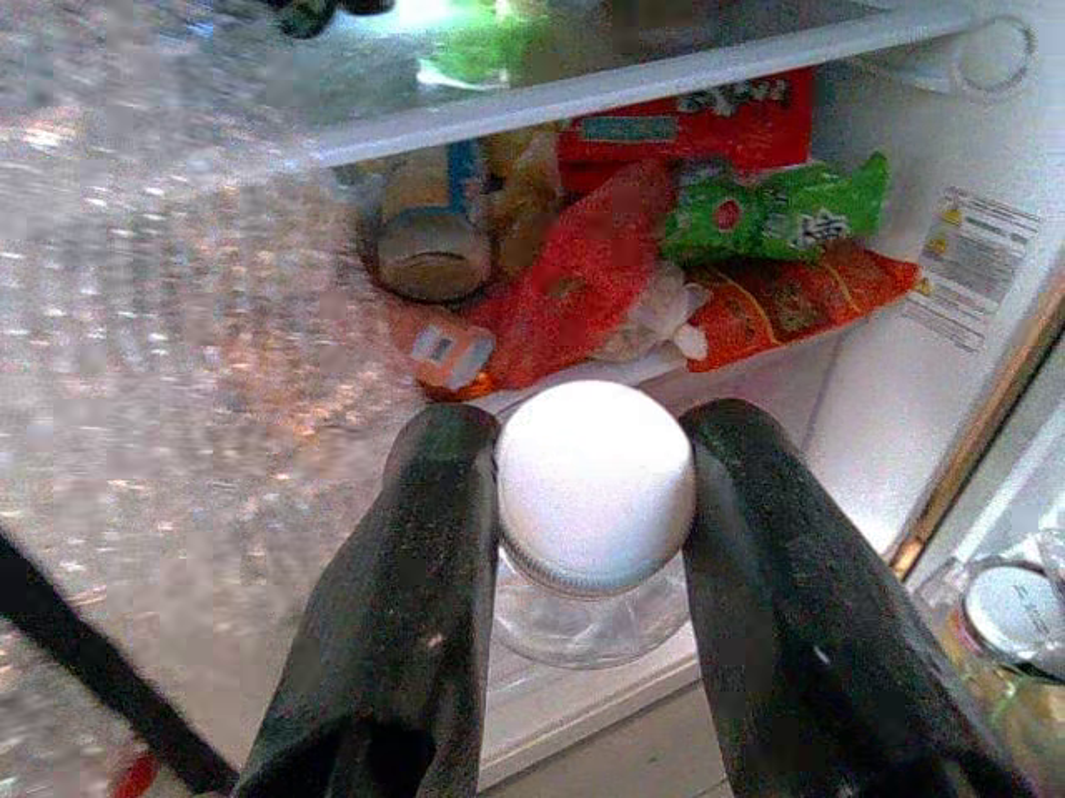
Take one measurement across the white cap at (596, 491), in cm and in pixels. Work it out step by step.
Actual span ≈ 2.9 cm
Opposite edges: (592, 379), (601, 595)
Span in pixels = sqrt((601 - 592)^2 + (595 - 379)^2) = 216 px
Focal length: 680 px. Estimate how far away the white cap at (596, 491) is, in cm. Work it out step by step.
Distance = focal length * actual span / span in pixels = 680 * 2.9 / 216 = 9.1 cm
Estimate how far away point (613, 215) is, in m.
0.488
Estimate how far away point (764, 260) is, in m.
0.551
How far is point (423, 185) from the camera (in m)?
0.487
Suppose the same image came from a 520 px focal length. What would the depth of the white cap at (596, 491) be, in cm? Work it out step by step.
Distance = focal length * actual span / span in pixels = 520 * 2.9 / 216 = 7.0 cm
